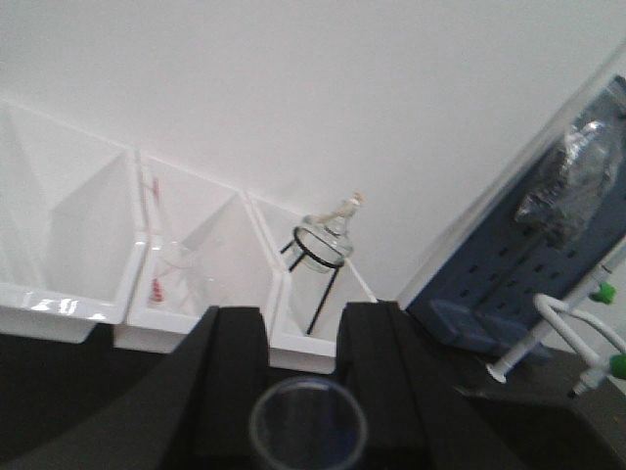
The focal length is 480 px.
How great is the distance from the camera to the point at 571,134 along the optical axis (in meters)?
0.786

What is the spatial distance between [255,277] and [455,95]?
1.334ft

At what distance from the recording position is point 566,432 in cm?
101.6

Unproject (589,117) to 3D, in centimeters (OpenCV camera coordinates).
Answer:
(47.9, -16.8, 78.8)

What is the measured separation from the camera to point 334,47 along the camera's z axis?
23.68 inches

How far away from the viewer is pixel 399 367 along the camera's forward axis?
94 mm

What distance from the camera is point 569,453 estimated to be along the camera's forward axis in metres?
1.001

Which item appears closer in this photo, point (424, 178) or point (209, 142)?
point (209, 142)

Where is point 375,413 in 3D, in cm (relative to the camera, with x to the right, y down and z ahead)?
(1.3, 3.2, 8.0)

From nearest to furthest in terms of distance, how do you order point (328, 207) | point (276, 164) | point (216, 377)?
1. point (216, 377)
2. point (276, 164)
3. point (328, 207)

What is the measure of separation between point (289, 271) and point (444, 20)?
0.386m

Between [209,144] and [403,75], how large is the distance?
28.0cm

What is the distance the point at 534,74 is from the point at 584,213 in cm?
27.0

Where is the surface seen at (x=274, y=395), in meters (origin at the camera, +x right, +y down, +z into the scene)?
(-0.004, 0.030, 0.083)

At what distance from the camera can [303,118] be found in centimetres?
64.7

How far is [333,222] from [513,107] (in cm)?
38.2

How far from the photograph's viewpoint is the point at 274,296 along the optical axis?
53.0 cm

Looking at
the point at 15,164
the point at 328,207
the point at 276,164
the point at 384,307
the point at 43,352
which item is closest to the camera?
the point at 384,307

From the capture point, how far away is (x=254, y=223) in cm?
61.2

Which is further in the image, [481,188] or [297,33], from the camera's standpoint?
[481,188]

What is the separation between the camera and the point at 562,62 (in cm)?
73.9

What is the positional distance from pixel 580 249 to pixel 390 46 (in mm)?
675

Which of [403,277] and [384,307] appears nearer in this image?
[384,307]
